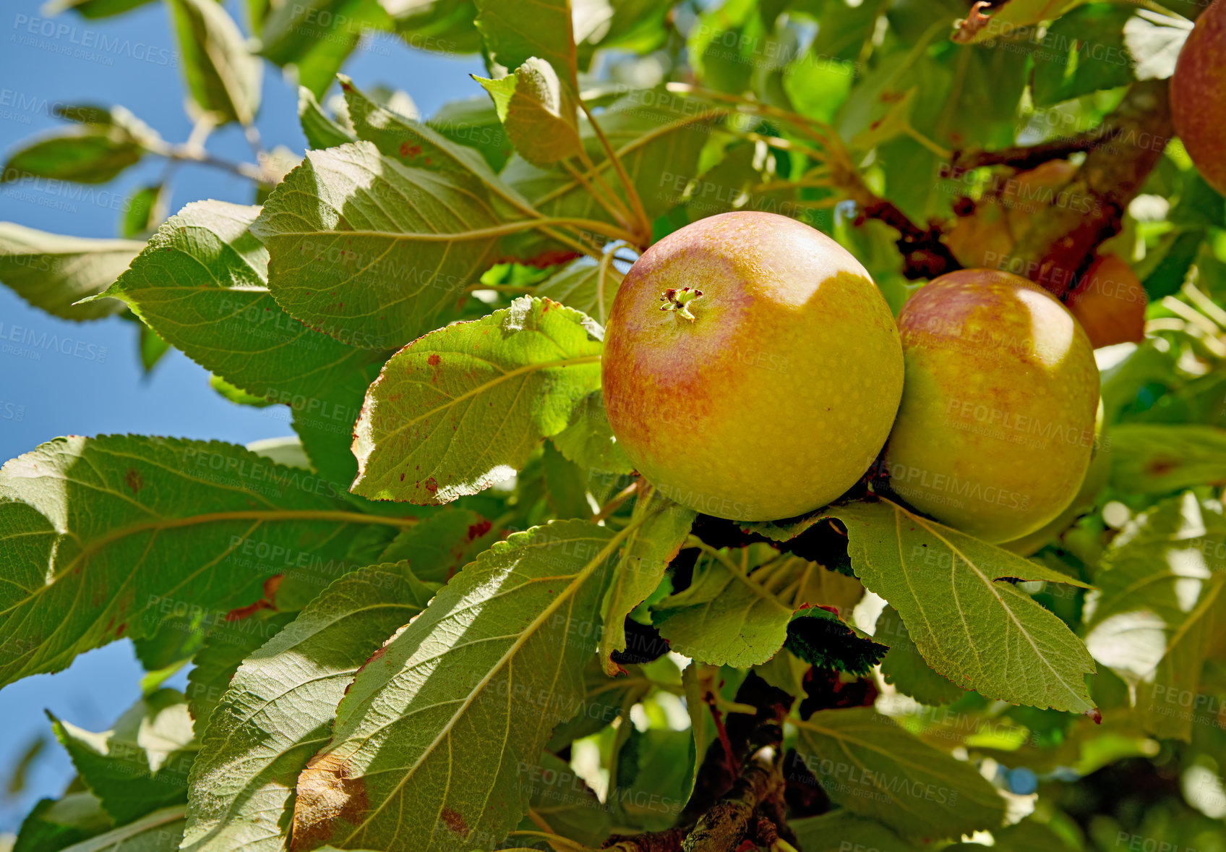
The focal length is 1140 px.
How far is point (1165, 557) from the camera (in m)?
0.387
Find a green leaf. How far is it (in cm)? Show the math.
Position in the image: (374, 243)
Edge pixels: (266, 245), (531, 226)
Size in pixels = √((531 − 266)² + (245 − 226)²) = 266 px
Actual size ≈ 6.7 cm
Depth = focal length × actual size ÷ size in pixels = 1140 × 6.7 ÷ 266 = 28.7 cm
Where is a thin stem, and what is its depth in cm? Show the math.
Position in the image: (621, 176)
Edge pixels: (581, 100), (649, 236)
Size in pixels = √((649 − 581)² + (236 − 100)²) = 152 px
Actual size ≈ 4.4 cm
Depth = focal length × actual size ÷ size in pixels = 1140 × 4.4 ÷ 152 = 33.0 cm
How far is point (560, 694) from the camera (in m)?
0.275
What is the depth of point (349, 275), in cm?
28.4
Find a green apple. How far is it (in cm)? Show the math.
Position in the image: (750, 367)
Edge pixels: (699, 222), (802, 511)
Size in pixels = √((802 − 699)² + (511 − 222)²) = 307 px
Actual size ≈ 6.7 cm
Depth = focal length × actual size ÷ size in pixels = 1140 × 6.7 ÷ 307 = 24.9 cm
